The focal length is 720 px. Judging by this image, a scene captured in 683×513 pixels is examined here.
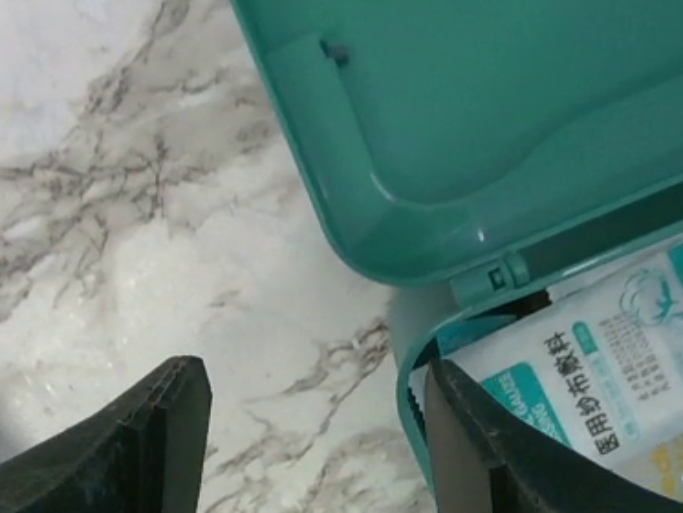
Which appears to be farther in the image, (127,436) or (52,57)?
(52,57)

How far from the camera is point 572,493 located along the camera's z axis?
0.078 meters

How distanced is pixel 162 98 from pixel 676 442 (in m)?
0.244

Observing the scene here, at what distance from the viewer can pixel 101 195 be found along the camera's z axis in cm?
31.0

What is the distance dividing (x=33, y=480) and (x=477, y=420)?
0.061 meters

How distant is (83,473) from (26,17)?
272mm

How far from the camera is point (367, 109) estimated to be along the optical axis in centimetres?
22.2

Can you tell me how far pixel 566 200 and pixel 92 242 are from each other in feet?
0.676

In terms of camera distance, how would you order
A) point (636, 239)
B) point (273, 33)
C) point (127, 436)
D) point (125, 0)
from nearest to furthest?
point (127, 436), point (636, 239), point (273, 33), point (125, 0)

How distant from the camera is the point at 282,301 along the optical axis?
12.37 inches

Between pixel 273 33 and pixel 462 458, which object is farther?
pixel 273 33

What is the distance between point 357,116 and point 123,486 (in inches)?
5.93

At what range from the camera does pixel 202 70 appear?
306 mm

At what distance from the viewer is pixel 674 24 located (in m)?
0.219

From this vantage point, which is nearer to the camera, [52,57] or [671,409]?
[671,409]

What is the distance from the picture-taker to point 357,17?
0.228 m

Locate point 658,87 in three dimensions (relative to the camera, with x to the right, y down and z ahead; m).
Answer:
(0.091, -0.048, 0.207)

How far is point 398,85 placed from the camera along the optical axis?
8.81 inches

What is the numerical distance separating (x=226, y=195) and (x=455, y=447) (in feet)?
0.726

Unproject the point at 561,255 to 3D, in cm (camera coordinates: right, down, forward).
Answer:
(5.8, 0.0, 19.0)

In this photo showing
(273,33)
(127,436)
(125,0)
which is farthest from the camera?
(125,0)

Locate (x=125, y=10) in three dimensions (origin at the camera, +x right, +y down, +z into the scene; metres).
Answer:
(-0.091, -0.103, 0.304)

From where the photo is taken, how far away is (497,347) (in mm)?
234
